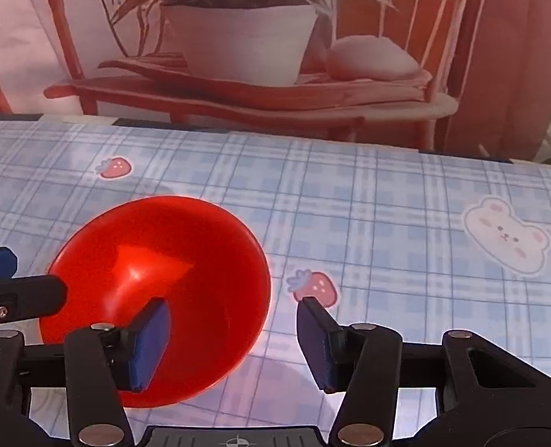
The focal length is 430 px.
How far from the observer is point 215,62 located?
0.416 meters

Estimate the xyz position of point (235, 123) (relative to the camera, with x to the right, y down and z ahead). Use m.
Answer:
(-0.042, -0.107, 0.468)

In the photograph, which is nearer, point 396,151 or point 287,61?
point 396,151

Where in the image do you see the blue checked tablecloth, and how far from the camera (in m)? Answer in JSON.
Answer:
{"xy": [430, 216], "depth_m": 0.291}

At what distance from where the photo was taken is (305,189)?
31.3 centimetres

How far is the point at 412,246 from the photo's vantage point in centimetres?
27.7

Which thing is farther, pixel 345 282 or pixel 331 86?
pixel 331 86

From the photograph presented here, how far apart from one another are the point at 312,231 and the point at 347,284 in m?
0.045

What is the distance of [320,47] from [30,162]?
0.942 feet

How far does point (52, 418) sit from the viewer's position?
213 millimetres

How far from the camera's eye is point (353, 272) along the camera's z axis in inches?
10.58

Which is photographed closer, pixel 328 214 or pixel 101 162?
pixel 328 214

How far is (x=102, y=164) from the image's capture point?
34.0 centimetres

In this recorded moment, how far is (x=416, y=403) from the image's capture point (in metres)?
0.215

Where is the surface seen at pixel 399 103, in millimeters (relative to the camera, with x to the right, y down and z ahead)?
(129, -122, 431)

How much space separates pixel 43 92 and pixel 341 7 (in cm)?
37.2

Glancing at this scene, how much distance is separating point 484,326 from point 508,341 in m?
0.019

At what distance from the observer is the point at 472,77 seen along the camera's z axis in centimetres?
39.8
